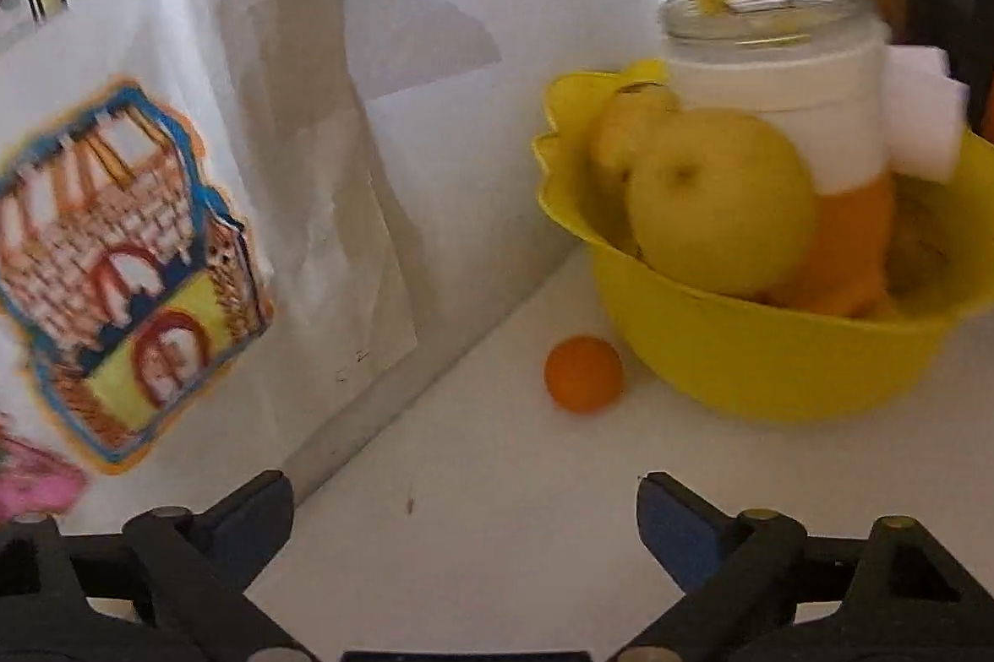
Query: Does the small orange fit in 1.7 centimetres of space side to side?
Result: No.
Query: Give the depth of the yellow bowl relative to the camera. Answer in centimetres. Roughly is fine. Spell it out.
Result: Nineteen centimetres.
